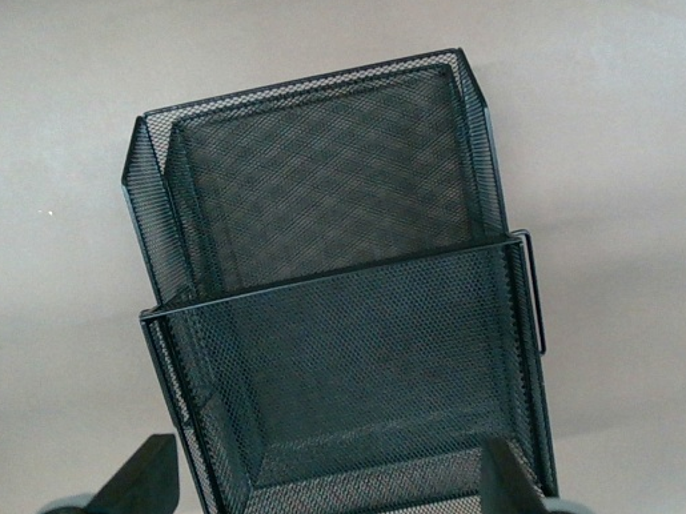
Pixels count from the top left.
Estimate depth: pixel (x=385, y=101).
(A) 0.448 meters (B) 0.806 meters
(A) 0.448 meters
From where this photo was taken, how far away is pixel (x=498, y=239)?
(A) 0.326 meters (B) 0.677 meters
(A) 0.326 meters
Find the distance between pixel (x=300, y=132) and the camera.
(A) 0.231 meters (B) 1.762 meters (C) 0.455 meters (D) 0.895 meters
(C) 0.455 meters
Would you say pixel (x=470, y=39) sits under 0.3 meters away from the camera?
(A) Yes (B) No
(B) No
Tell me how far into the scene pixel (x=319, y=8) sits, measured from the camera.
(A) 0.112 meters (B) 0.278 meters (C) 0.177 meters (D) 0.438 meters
(D) 0.438 meters
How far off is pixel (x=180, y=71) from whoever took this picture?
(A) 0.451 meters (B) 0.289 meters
(A) 0.451 meters
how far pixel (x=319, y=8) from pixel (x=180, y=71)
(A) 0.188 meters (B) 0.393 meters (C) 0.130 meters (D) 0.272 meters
(C) 0.130 meters
